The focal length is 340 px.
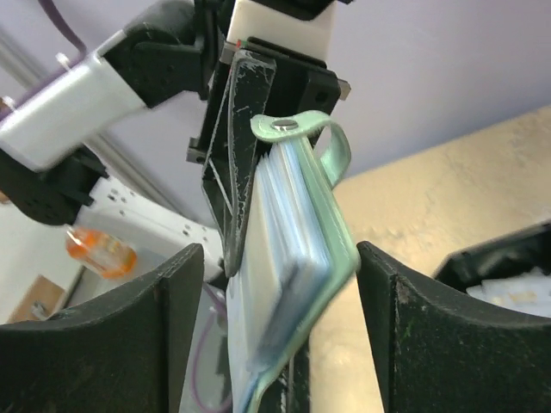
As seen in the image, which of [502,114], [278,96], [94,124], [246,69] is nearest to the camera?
[246,69]

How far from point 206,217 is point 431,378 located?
0.820 metres

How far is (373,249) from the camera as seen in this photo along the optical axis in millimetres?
128

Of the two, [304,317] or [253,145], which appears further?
[253,145]

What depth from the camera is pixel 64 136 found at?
0.326 m

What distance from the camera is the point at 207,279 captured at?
49.0cm

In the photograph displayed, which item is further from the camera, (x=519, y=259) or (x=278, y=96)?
(x=519, y=259)

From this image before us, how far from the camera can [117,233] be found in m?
0.435

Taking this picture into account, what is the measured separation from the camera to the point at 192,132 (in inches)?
27.46

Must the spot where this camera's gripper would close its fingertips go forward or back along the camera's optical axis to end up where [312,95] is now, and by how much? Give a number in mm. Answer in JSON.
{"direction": "forward", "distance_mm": 36}

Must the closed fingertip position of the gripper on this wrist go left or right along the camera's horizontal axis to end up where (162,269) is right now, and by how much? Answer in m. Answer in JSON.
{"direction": "left", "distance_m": 0.037}

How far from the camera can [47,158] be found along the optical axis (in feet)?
1.131

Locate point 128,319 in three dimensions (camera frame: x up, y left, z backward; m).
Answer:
(-0.024, 0.034, -0.075)

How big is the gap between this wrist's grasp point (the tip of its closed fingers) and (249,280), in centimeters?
2.9

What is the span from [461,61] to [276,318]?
2.014ft

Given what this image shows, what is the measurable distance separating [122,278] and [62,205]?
56.5cm

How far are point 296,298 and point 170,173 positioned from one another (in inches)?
28.25

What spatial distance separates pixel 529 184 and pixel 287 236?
20.75 inches

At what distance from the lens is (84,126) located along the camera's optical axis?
0.316m

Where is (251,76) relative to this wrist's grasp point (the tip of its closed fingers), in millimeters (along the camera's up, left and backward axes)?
(85, 14, -24)

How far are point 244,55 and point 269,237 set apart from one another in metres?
0.095

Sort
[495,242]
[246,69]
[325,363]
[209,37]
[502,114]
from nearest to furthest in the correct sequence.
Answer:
[246,69] → [209,37] → [495,242] → [325,363] → [502,114]

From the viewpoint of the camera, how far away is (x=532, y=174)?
1.657 ft

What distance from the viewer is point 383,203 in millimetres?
618

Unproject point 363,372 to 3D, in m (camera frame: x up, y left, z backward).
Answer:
(-0.215, -0.109, -0.445)

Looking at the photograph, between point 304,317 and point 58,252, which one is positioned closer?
point 304,317

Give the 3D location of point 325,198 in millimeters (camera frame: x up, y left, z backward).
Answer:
(5, -16, -122)
